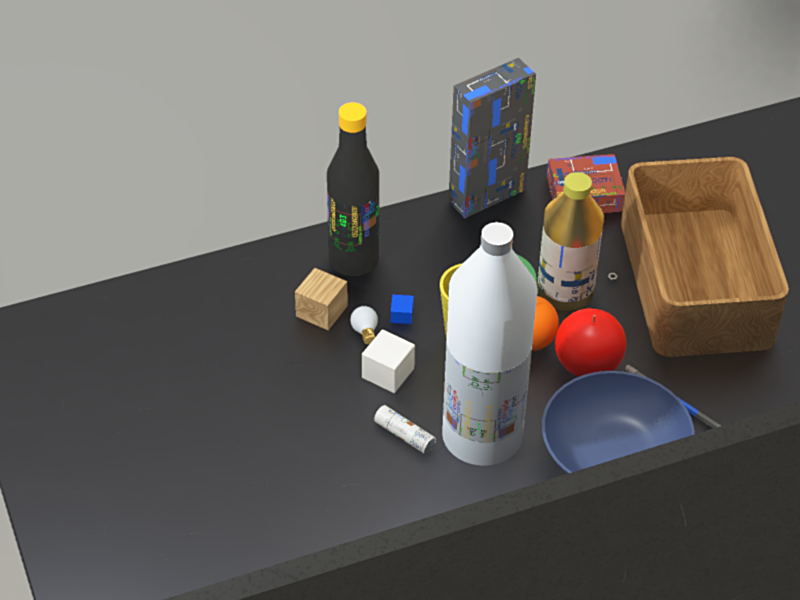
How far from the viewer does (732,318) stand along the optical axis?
6.716 ft

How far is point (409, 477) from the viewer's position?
1966mm

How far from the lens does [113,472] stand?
1966 mm

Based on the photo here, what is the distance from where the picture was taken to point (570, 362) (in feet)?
6.648

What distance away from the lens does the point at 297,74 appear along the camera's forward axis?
3.333m

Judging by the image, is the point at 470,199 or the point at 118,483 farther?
the point at 470,199

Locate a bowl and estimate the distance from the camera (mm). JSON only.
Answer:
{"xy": [610, 419], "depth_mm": 2018}

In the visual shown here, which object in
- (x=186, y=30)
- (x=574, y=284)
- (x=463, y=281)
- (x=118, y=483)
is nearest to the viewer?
(x=463, y=281)

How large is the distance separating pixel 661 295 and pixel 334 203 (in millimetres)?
382

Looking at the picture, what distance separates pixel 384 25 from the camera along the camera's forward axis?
3.430 metres

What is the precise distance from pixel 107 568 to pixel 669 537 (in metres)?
0.626

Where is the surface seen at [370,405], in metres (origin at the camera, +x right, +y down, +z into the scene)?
(-0.033, 0.116, 2.032)

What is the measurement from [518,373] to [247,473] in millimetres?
317

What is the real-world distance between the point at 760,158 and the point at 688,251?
0.198 metres

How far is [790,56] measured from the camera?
338.4 centimetres

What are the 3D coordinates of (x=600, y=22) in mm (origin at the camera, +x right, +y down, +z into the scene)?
(375, -519, 3444)

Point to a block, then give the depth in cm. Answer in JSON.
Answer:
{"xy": [401, 309], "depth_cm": 210.3}

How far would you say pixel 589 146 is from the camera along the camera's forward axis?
3214 mm

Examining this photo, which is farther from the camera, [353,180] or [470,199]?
[470,199]
